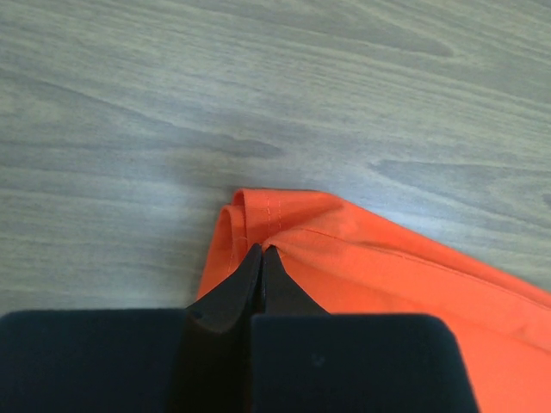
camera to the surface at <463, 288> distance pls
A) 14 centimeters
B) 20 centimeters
B
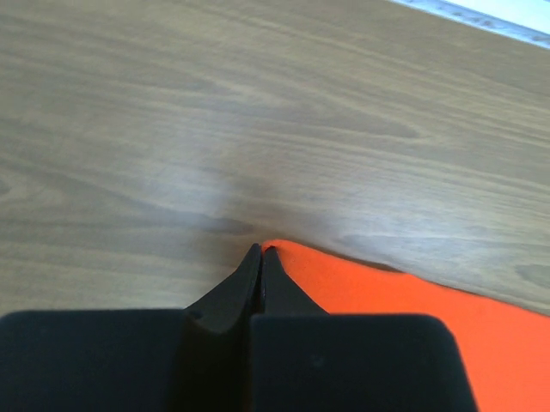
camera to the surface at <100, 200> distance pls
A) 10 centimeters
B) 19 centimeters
B
